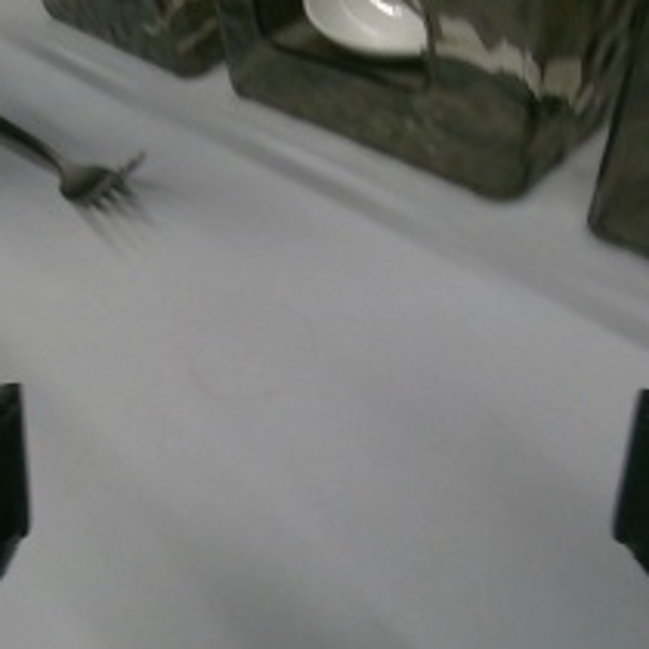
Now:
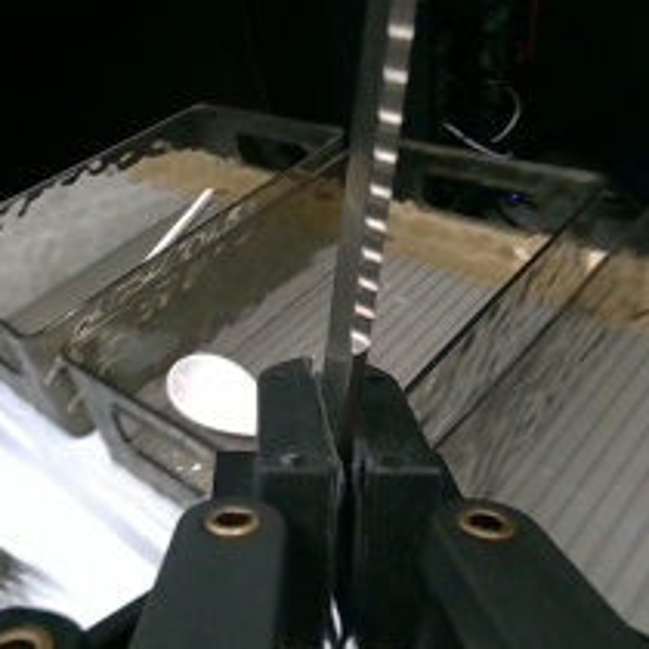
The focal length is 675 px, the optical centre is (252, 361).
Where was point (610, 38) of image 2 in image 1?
out of view
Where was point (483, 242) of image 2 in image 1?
out of view
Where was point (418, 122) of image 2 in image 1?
out of view
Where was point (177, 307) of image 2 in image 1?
out of view
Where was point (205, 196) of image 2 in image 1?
out of view
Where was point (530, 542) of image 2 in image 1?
on the gripper
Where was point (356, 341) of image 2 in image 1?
out of view
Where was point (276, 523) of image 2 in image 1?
on the gripper
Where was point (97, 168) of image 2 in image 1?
out of view
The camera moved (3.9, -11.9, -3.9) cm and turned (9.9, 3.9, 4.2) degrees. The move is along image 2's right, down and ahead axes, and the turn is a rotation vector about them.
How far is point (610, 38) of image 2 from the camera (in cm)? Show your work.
Same point in image 1: out of view, so can't triangulate
Estimated depth ≈ 138.9 cm
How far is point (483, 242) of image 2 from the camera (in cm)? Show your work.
Same point in image 1: out of view, so can't triangulate
Estimated depth ≈ 42.5 cm
